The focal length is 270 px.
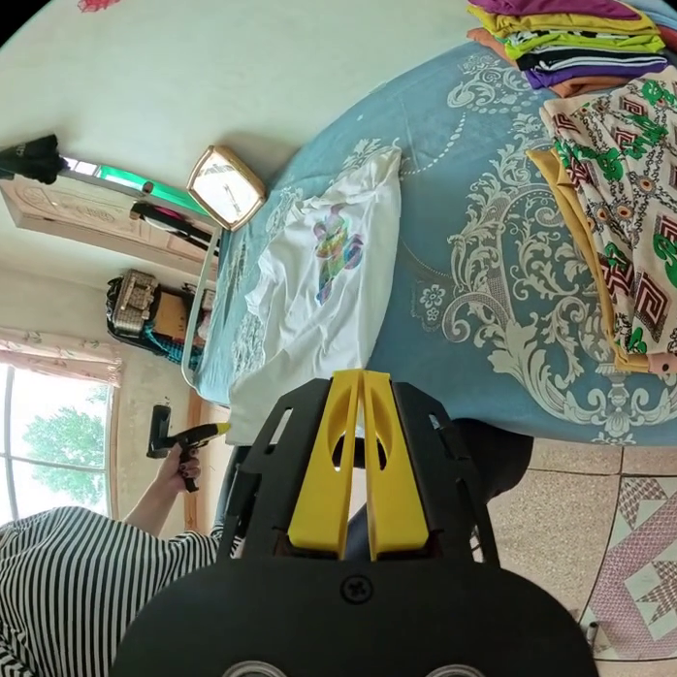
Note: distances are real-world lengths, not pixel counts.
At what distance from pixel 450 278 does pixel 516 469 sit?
0.305 metres

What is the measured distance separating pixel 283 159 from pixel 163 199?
2.448ft

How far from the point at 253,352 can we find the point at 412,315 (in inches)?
21.76

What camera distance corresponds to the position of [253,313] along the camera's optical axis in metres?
0.877

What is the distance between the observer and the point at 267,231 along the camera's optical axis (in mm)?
999

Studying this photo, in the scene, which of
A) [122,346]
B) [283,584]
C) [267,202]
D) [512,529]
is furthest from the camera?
[122,346]

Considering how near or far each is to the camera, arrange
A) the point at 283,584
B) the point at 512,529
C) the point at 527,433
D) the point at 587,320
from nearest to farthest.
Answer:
1. the point at 283,584
2. the point at 587,320
3. the point at 527,433
4. the point at 512,529

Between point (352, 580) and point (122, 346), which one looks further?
point (122, 346)

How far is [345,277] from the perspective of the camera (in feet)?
1.813

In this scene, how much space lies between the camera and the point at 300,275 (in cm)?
71.1

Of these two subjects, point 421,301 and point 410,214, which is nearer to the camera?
point 421,301

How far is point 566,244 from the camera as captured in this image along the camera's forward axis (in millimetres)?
251

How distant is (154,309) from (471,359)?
2.848 meters

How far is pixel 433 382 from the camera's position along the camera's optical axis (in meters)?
0.345

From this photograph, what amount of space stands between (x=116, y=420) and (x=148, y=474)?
781mm

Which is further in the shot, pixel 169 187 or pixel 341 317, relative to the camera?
pixel 169 187

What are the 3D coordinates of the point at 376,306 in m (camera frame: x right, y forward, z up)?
(0.065, 0.462, 0.057)

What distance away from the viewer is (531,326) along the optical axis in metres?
0.263

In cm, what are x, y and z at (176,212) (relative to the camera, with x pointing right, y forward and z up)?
(-91.6, 132.5, 73.3)

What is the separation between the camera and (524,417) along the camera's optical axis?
9.88 inches

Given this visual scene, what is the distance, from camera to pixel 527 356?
0.843 ft

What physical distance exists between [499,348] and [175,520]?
413.4 centimetres

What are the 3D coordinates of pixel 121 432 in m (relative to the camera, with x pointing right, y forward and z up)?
(-2.619, 2.524, -0.993)
